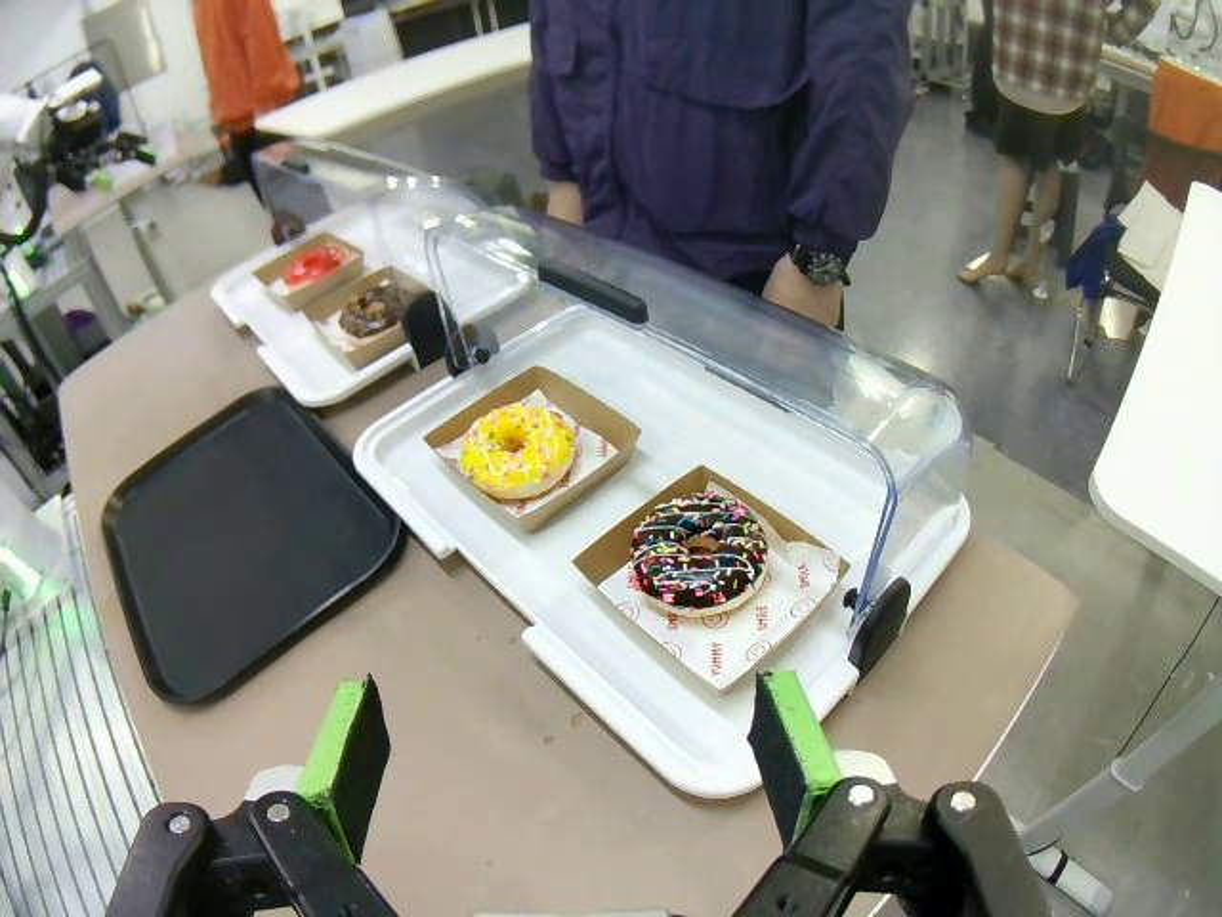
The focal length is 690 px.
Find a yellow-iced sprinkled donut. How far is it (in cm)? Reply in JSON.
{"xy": [520, 449], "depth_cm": 55.8}
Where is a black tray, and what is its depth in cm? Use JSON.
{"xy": [249, 530], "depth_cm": 57.4}
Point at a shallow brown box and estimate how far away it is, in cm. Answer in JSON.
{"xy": [596, 415], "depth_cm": 58.9}
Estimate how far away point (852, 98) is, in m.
0.578
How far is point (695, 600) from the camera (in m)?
0.443
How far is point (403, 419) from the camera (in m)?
0.615
